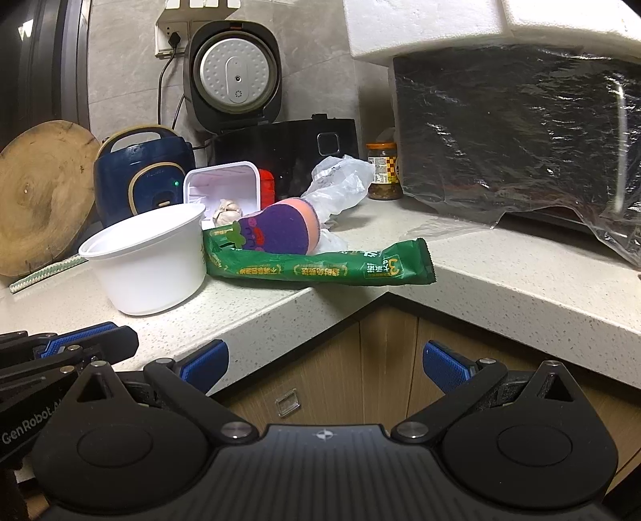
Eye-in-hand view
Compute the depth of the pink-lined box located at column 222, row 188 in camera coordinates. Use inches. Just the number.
18.5

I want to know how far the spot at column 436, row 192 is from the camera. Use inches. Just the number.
16.9

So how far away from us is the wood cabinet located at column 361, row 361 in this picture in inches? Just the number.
15.2

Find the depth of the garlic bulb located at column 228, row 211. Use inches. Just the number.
18.3

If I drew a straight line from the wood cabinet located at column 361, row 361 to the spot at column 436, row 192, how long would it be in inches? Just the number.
10.8

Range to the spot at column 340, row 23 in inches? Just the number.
21.8

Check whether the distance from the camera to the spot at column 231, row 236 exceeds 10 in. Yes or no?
yes

